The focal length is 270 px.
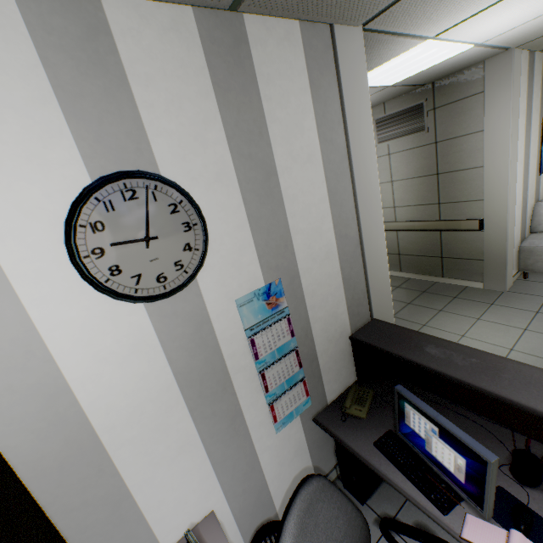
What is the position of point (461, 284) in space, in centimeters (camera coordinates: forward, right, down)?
(481, 336, 23)

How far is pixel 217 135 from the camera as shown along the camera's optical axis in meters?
1.40

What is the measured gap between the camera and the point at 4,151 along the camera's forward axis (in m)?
0.97

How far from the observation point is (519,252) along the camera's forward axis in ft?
14.4

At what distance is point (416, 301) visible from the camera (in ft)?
15.3

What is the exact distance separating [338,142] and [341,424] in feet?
6.47

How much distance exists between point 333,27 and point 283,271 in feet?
5.11

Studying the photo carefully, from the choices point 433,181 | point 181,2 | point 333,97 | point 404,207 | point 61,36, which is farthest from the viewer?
point 404,207

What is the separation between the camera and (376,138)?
5078mm

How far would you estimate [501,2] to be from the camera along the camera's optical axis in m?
1.99

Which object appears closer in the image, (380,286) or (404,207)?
(380,286)

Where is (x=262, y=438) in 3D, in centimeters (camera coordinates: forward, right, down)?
(183, -6, 112)

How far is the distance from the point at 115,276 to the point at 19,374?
20.1 inches

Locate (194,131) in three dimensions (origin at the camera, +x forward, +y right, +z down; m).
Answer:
(1.33, -0.38, -0.68)

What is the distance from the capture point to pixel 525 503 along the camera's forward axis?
1289 millimetres

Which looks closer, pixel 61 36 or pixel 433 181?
pixel 61 36

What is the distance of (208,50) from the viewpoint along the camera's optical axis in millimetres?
1319

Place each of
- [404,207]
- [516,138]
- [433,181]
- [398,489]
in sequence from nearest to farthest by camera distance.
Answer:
[398,489], [516,138], [433,181], [404,207]

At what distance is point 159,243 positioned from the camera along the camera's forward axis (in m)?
1.25

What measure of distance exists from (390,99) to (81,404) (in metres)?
5.65

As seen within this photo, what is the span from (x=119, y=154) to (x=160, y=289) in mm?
611

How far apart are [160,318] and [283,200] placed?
3.21 feet

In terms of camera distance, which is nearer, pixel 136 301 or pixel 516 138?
pixel 136 301
